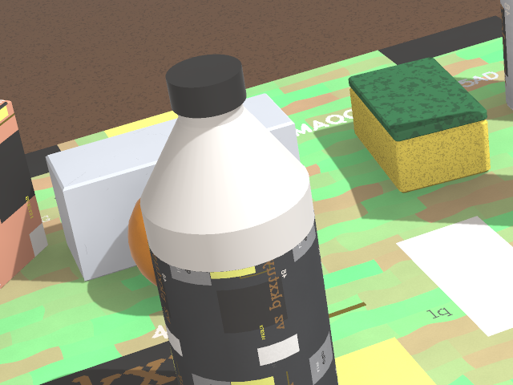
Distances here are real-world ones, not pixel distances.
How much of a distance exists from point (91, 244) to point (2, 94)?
85.04 inches

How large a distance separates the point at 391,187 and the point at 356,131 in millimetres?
67

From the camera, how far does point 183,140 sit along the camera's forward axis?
20.56 inches

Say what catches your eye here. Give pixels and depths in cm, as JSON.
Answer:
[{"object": "bottle", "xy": [234, 241], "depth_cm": 51.8}]

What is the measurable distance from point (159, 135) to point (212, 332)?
220mm

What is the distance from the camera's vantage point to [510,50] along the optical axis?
805 millimetres

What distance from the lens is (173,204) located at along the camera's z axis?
0.52m

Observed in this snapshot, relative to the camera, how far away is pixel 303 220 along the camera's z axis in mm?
534

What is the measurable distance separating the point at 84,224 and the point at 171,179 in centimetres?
19.9

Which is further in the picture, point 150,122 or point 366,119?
point 150,122

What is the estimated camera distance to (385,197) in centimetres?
76.3

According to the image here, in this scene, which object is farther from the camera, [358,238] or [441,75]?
[441,75]

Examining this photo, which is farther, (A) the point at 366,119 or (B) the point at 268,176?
(A) the point at 366,119

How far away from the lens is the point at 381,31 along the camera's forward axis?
282.3cm

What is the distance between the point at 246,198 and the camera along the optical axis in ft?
1.70

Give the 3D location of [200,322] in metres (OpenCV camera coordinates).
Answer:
(-0.022, 0.052, 0.541)

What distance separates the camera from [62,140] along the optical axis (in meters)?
2.58

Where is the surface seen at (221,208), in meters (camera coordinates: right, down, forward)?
(-0.013, 0.006, 0.516)
